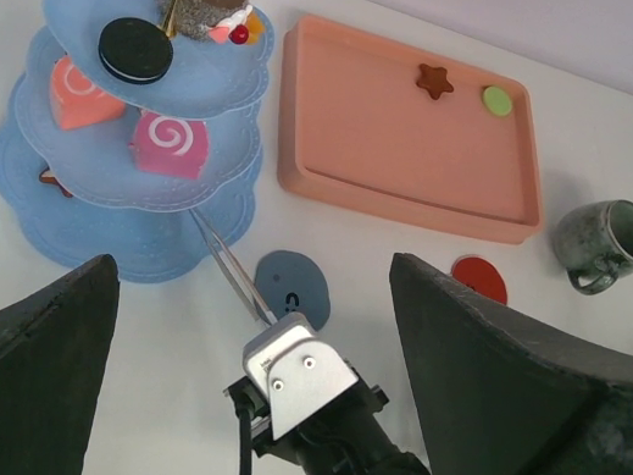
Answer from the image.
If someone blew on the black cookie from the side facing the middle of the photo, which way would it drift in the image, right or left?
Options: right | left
left
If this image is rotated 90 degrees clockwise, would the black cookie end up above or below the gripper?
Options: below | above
above
